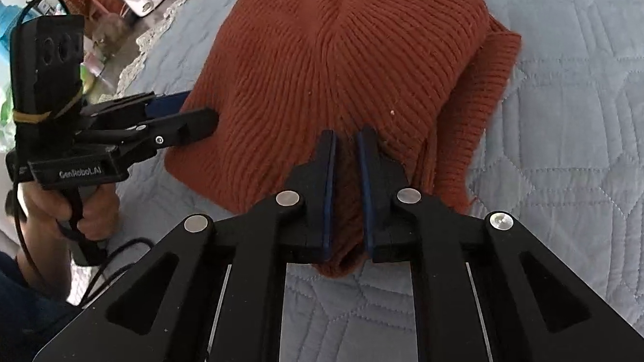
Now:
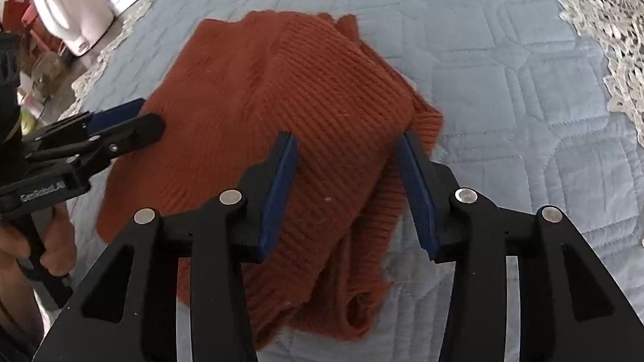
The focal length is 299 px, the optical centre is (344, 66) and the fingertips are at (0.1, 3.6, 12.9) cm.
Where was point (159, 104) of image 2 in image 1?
[230, 37]
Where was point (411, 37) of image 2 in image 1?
out of view
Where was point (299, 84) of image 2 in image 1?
[379, 12]
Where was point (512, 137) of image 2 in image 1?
[585, 67]
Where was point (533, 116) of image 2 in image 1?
[603, 50]
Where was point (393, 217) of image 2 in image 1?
[478, 126]
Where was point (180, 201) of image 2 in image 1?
[253, 128]
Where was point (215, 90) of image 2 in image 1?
[290, 18]
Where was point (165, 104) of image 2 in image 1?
[237, 36]
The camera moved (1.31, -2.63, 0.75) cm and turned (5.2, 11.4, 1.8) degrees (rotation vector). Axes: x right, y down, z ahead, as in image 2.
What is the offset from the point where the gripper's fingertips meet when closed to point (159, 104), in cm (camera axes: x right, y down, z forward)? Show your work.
In image 1: (230, 37)
Lens distortion: too large to triangulate
Depth ≈ 16.7 cm
Right of the camera ≈ -12.1 cm
Down from the camera ≈ 2.5 cm
Offset = (right, down, depth) - fingertips = (-12.1, 2.5, 16.7) - (0.1, 3.6, 12.9) = (-12.2, -1.1, 3.8) cm
Is that point where the fingertips would close? no
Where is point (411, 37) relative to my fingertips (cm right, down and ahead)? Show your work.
In image 1: out of view, so can't triangulate
Depth ≈ 19.2 cm
Right of the camera = (x - centre x) * depth / focal length = (411 - 344) * 19.2 / 299 = 4.3 cm
Down from the camera = (y - centre y) * depth / focal length = (37 - 66) * 19.2 / 299 = -1.9 cm
Offset = (right, down, depth) - fingertips = (4.3, -1.9, 19.2) - (0.1, 3.6, 12.9) = (4.2, -5.5, 6.3) cm
Is that point where the fingertips would close? no
